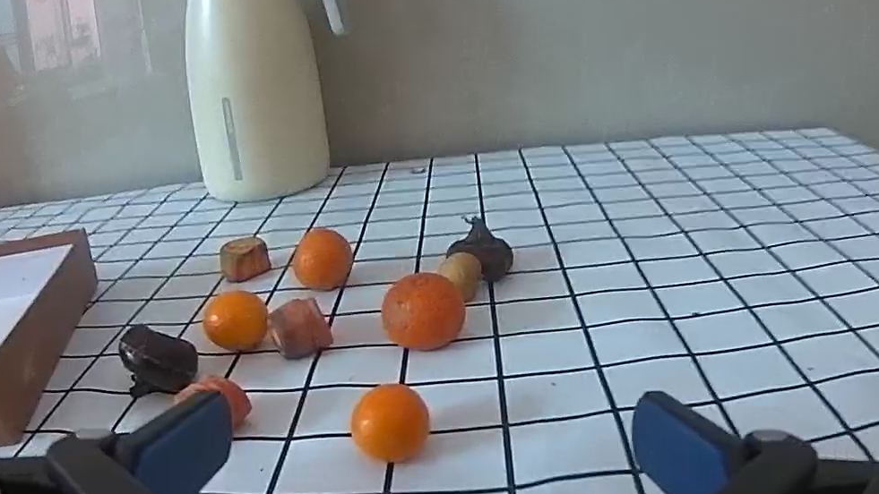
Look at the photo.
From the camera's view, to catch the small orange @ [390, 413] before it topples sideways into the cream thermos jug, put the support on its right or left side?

Left.

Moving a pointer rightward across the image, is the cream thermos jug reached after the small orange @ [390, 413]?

No.

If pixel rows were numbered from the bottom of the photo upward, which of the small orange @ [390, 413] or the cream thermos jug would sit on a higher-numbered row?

The cream thermos jug.

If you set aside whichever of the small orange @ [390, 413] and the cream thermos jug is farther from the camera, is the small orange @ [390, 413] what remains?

Yes.

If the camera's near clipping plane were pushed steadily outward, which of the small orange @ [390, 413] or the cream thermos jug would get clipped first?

The small orange.

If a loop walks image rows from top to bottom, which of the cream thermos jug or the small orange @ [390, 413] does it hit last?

The small orange.

